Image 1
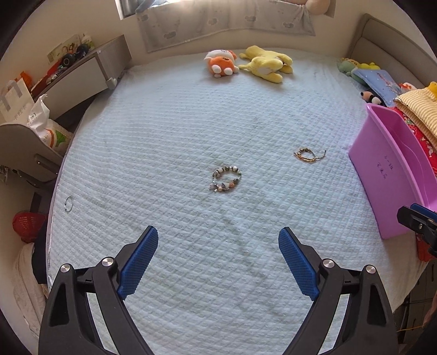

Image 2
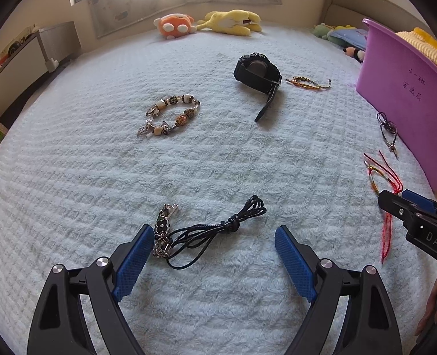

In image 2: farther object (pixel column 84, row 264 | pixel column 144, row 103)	pixel column 144, row 103
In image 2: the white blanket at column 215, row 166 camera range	145 mm
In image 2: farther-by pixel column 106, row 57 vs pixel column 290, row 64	101 mm
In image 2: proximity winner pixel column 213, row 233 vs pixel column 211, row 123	pixel column 213, row 233
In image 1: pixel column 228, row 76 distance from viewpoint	605 mm
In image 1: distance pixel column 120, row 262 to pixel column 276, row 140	449 mm
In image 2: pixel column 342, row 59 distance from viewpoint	435 mm
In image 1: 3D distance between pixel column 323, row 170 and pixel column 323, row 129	177 mm
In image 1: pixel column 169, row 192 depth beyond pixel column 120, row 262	301 mm
